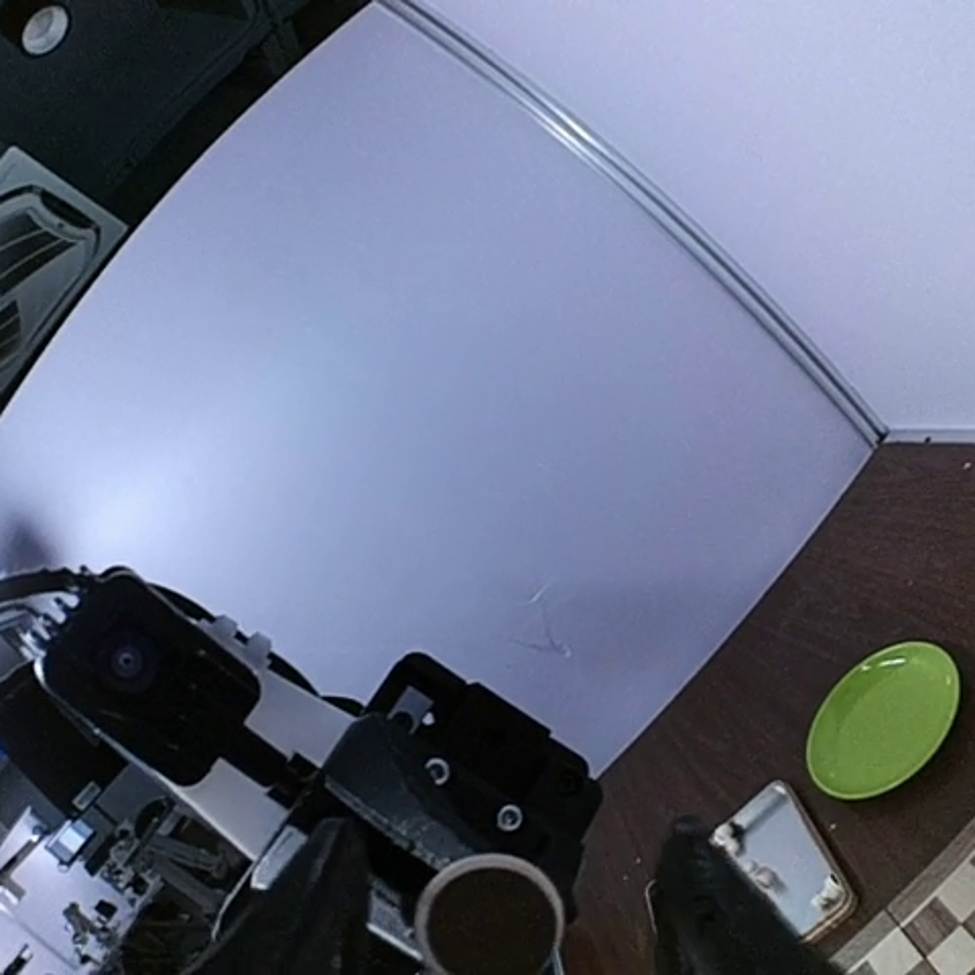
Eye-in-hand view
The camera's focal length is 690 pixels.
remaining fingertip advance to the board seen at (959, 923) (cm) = 9.4
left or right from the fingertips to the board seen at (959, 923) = right
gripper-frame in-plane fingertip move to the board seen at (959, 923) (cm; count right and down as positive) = 26.8, 26.3
